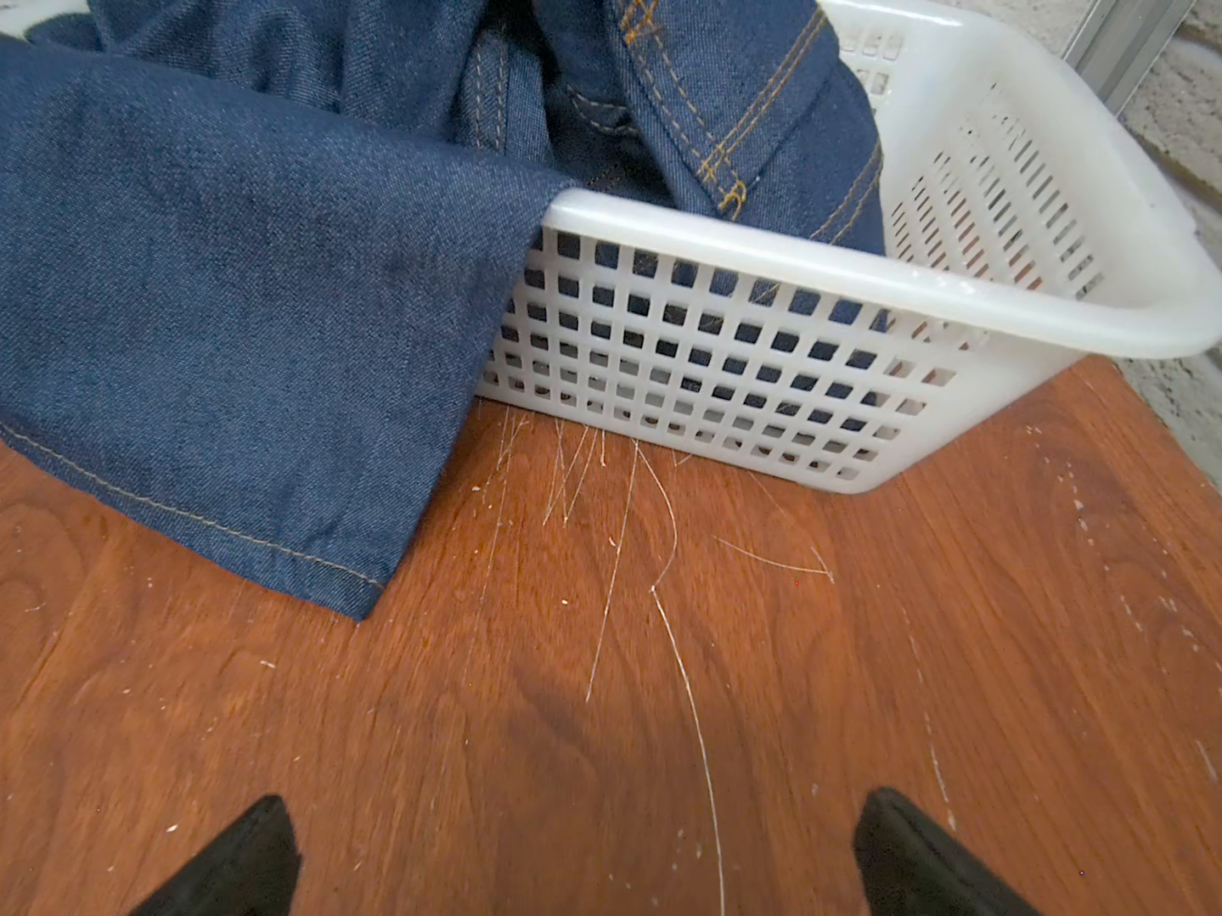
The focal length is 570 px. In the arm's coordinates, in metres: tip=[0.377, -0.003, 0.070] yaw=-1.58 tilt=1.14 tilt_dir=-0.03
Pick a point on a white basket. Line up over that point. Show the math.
White basket: pixel (696, 334)
Going straight down, the gripper lands at: (563, 881)
Offset right in the image ~ 0.035 m
Offset up in the image ~ 0.119 m
Image right, in the arm's axes = (cos(yaw), sin(yaw)) = (cos(-1.58), sin(-1.58)) = (-0.009, -1.000)
Image up, in the arm's axes = (-sin(yaw), cos(yaw)) = (1.000, -0.009)
Move = offset right * image right + offset up * image up = 0.035 * (-0.009, -1.000) + 0.119 * (1.000, -0.009) = (0.119, -0.036) m
Goal = tip + move = (0.377, -0.003) + (0.119, -0.036) = (0.496, -0.039) m
Length of the move = sqrt(0.119**2 + (-0.036)**2) = 0.124 m
Lined up before the move (within 0.02 m)? 0.124 >= 0.02, so no
